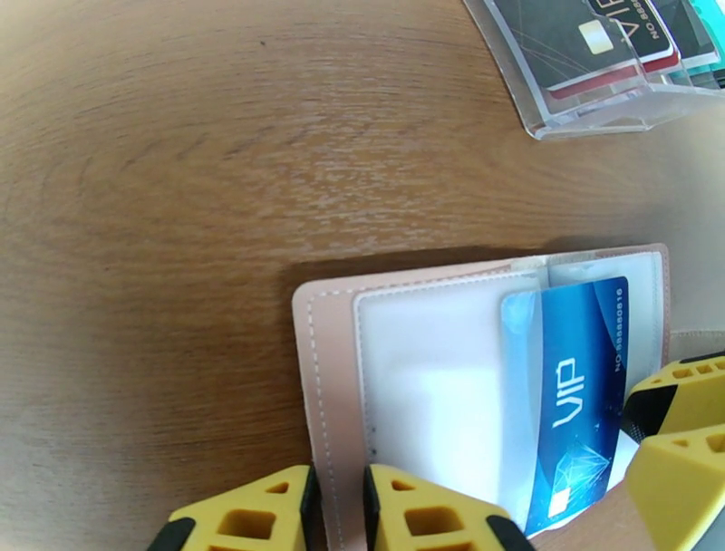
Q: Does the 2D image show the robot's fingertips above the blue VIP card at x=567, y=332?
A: No
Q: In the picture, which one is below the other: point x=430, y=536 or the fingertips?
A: Point x=430, y=536
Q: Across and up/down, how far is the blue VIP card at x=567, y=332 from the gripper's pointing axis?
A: Right by 59 mm / up by 31 mm
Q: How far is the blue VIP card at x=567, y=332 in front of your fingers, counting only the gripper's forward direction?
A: 17 mm
